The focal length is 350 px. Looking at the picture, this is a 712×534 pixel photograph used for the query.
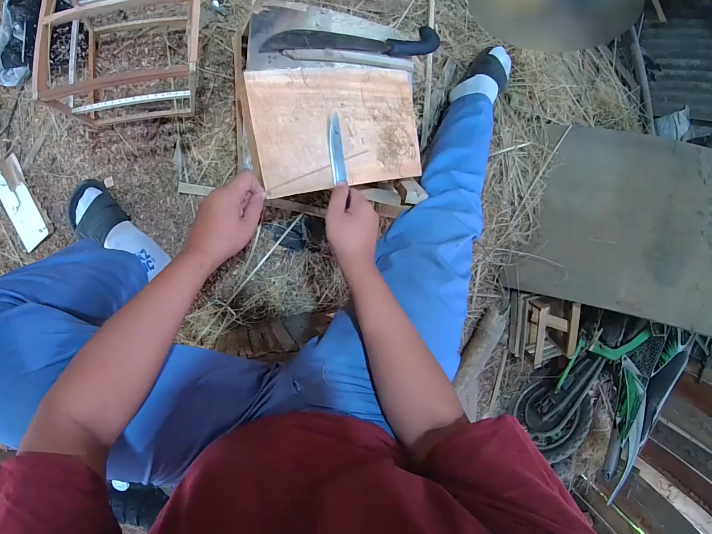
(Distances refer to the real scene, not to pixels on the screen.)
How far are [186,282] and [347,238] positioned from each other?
222 mm

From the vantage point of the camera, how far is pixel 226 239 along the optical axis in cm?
39.9

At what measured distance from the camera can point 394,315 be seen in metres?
0.438

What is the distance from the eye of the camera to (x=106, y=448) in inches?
7.86

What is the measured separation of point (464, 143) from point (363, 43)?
0.967ft

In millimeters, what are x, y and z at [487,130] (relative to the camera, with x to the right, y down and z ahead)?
(310, -311, 718)

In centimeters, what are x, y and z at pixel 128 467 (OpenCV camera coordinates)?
(-24.0, 22.0, 27.3)

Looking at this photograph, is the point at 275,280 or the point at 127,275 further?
the point at 275,280

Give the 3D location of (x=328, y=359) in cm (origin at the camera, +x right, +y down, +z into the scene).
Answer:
(-3.3, 11.7, 43.4)

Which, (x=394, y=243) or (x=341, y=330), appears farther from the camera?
(x=394, y=243)

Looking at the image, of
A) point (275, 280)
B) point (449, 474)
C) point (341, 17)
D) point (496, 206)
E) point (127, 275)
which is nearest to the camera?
point (449, 474)

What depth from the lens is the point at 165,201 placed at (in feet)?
2.041

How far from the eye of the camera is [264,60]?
46.0cm

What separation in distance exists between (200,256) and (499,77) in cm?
90.9

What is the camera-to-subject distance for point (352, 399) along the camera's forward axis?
1.354ft

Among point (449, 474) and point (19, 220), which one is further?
point (19, 220)

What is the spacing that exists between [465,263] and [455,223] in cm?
6.7

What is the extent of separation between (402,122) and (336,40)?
181mm

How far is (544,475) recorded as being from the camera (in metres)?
0.235

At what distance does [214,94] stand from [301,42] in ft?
0.880

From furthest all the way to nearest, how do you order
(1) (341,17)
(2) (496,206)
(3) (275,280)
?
(2) (496,206)
(3) (275,280)
(1) (341,17)

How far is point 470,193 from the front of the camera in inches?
23.78

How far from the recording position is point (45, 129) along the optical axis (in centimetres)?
47.7
